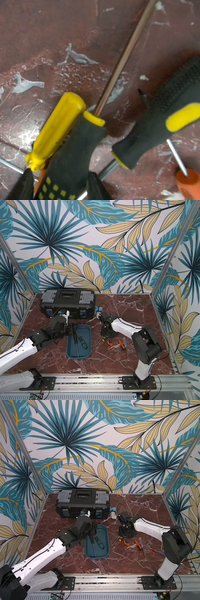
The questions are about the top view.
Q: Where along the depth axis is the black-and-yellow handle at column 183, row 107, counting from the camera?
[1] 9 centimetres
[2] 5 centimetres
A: 1
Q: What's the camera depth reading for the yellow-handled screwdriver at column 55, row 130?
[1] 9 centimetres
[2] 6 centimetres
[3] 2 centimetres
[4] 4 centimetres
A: 1
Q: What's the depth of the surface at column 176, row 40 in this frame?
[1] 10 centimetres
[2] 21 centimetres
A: 1
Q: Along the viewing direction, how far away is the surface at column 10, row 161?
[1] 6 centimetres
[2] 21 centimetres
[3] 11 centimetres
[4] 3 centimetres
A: 3
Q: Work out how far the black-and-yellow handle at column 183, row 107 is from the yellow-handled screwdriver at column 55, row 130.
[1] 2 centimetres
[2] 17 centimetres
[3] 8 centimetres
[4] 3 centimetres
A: 3
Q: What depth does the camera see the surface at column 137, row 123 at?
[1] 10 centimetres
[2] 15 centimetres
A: 1
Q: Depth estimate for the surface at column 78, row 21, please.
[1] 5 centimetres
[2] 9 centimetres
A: 2
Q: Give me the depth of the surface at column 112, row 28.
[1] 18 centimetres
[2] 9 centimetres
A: 2
